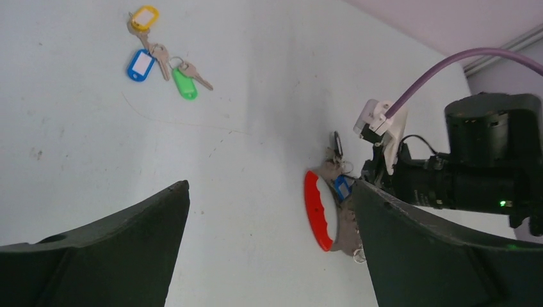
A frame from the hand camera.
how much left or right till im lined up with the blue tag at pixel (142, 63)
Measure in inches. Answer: About 6.4 inches to the left.
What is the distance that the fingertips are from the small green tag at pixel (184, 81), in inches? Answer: That's about 10.7 inches.
